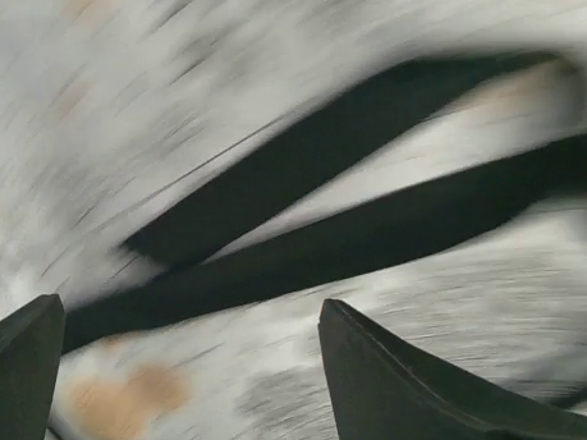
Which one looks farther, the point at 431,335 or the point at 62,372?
the point at 62,372

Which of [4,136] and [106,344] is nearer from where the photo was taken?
[4,136]

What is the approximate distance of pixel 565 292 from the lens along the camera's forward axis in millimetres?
197

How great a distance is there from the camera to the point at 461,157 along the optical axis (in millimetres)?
185

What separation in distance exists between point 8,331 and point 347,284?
132 mm

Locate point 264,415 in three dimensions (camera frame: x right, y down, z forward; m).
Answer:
(-0.014, 0.088, 0.246)

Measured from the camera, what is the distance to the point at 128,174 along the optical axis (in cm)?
21.0

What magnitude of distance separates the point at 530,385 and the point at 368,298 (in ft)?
0.214

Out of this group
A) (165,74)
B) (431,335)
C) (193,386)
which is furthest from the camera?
(193,386)

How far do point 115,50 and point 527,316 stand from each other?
171mm

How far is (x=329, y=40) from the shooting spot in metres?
0.178

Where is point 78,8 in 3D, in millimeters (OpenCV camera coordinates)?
(-76, -75, 187)

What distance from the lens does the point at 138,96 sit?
0.644 feet

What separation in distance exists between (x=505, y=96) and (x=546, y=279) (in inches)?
2.49

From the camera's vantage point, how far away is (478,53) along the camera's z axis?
0.172 meters

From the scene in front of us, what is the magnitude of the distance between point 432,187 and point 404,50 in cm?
4.5

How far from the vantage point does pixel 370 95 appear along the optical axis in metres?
0.182

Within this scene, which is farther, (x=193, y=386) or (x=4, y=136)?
(x=193, y=386)

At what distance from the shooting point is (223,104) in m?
0.192

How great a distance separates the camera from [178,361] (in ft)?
0.801

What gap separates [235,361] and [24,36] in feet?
0.515

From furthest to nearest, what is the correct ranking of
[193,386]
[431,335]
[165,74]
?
[193,386] > [431,335] > [165,74]

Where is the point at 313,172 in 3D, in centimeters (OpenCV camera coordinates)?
(0.6, -1.6, 19.5)
